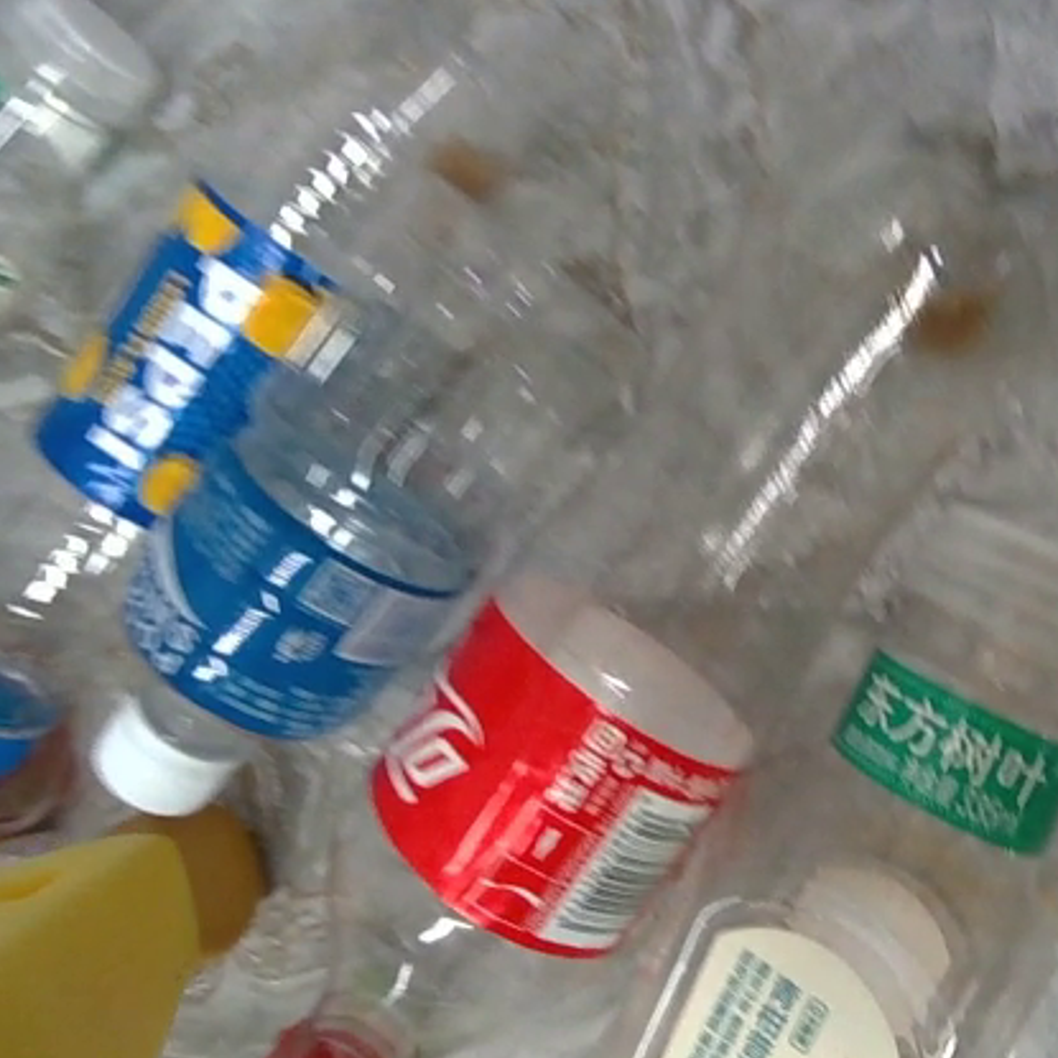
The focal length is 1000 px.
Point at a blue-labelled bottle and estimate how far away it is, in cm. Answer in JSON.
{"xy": [342, 536], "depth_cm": 20.1}
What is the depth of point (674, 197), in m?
0.25
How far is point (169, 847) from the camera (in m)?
0.09
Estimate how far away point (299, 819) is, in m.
0.26
